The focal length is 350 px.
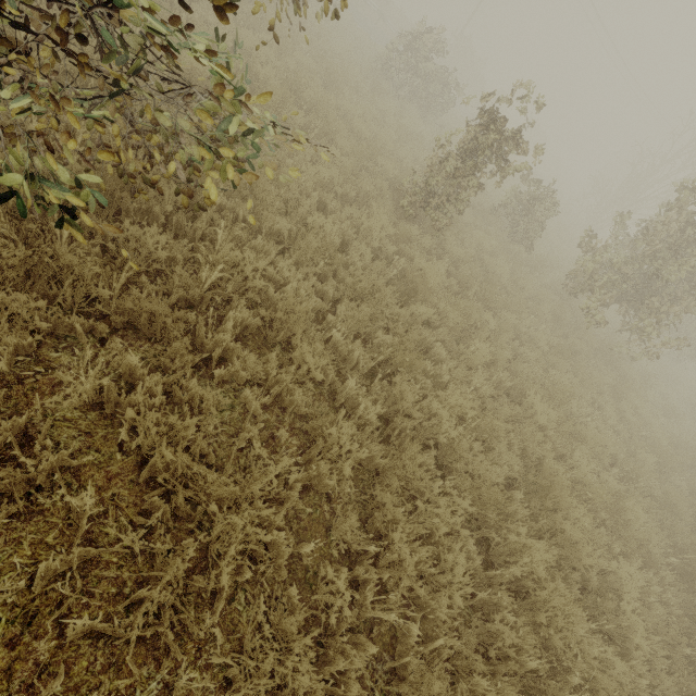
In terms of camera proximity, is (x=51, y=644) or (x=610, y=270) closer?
(x=51, y=644)

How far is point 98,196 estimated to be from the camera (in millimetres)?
2396

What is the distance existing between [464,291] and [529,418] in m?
3.05

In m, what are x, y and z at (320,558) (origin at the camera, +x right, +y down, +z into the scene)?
(-0.25, 1.91, 3.17)

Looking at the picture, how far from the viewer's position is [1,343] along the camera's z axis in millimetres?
2570

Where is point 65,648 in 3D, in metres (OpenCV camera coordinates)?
(-1.68, 1.79, 2.07)

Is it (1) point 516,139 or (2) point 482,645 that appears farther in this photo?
(1) point 516,139

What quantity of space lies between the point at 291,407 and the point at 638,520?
6037mm

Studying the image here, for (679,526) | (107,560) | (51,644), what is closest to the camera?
(51,644)

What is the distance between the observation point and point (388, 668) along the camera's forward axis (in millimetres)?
2982

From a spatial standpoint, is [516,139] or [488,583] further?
[516,139]

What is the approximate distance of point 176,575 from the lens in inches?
90.7

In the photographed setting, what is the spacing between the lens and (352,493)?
372cm

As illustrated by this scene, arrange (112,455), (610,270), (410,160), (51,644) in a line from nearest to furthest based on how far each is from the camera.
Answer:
(51,644) → (112,455) → (610,270) → (410,160)

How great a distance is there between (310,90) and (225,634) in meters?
10.1

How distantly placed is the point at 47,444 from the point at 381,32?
106 ft

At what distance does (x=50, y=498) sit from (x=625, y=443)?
10.5m

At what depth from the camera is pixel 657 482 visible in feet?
25.3

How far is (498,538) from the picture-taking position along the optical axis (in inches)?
160

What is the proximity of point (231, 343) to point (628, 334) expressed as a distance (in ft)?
52.2

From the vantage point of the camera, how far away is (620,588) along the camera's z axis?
4.90 meters

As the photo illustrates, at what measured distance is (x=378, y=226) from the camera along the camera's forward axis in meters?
6.27
